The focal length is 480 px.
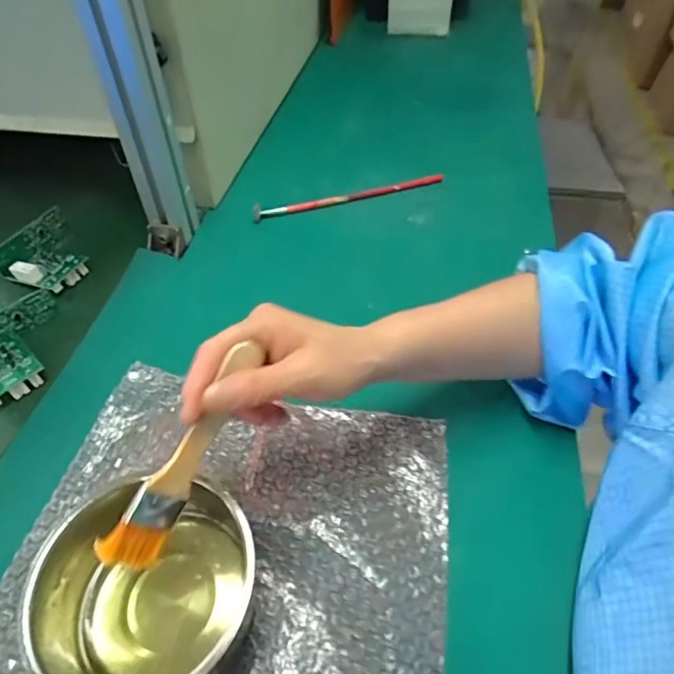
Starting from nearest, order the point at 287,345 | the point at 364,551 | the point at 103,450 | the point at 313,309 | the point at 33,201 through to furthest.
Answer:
the point at 287,345 < the point at 364,551 < the point at 103,450 < the point at 33,201 < the point at 313,309

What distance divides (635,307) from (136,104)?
0.440 m

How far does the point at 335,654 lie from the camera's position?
29.5 centimetres

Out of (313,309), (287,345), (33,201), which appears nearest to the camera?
(287,345)

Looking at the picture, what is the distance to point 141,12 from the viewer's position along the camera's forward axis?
40.0cm

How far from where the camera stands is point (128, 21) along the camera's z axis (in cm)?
39.3

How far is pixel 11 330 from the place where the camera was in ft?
1.541

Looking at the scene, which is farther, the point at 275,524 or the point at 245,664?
the point at 275,524

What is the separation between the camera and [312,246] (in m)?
0.684

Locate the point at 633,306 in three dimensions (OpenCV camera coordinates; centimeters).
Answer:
(19.1, -1.9, 30.8)

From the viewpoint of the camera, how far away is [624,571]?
254 mm

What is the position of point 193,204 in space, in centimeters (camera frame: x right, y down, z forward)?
(-16.4, -15.1, 54.5)

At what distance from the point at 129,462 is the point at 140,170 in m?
0.289

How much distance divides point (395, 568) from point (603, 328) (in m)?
0.213

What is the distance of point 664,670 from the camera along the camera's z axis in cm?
21.7

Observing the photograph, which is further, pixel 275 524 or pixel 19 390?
pixel 19 390

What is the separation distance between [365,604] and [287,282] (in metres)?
0.534

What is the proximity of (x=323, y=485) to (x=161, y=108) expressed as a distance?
377mm

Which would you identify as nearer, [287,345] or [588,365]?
[287,345]

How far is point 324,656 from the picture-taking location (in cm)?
29.5

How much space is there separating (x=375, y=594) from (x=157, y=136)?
0.438m

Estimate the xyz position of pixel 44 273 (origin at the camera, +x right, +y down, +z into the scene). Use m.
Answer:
(-0.315, -0.068, 0.515)

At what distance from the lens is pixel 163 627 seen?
30.4 cm
